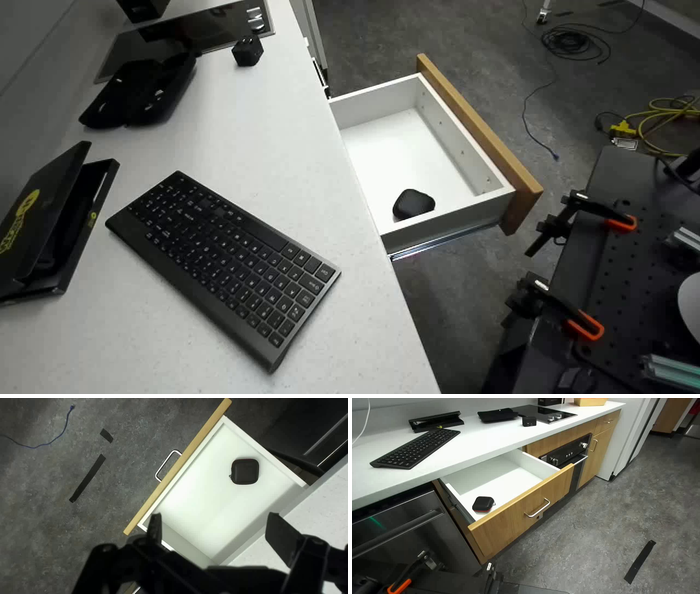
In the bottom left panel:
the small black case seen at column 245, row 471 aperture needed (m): 0.07
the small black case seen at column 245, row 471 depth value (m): 0.56
